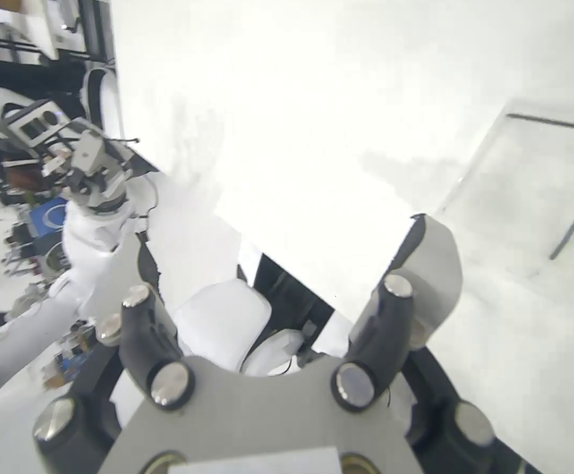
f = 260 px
Hey, which is nearer the camera, the spot at pixel 294,126 or the spot at pixel 384,35?
Answer: spot at pixel 384,35
Report the depth value at the spot at pixel 271,231. In mm, please. Digits only.
Answer: 343
Does the gap between the lens and the spot at pixel 228,79 exceed 100 mm? True or false?
Answer: true
I'd like the distance from the camera to the spot at pixel 36,0. In mm, please. Digits only.
Answer: 807
Which lies at a shorter distance from the camera: the spot at pixel 259,190 or the spot at pixel 244,294?
Answer: spot at pixel 259,190
what is distance between the spot at pixel 384,35 and the spot at pixel 244,294
In mm, please. Digits only.
Answer: 511
